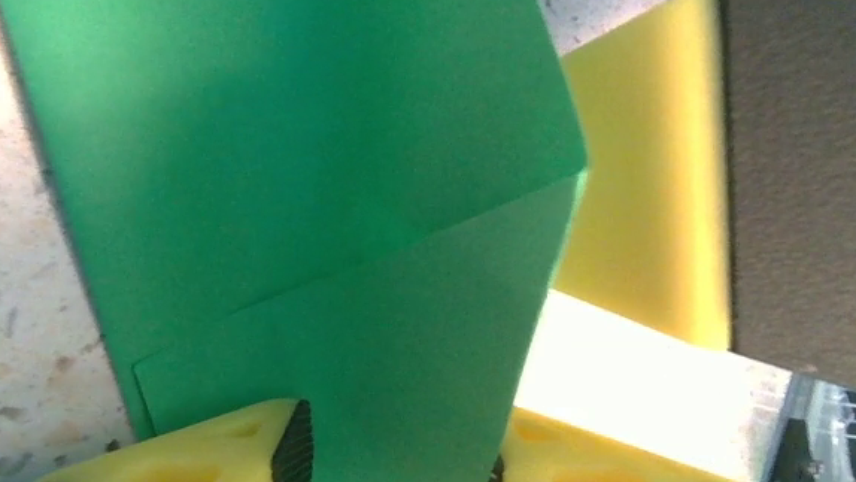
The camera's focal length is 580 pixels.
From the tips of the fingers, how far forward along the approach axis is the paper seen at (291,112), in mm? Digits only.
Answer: 12
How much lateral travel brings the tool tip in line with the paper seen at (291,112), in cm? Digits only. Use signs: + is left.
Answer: 1.4
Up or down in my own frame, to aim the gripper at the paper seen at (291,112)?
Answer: up
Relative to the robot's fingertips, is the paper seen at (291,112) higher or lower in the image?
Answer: higher
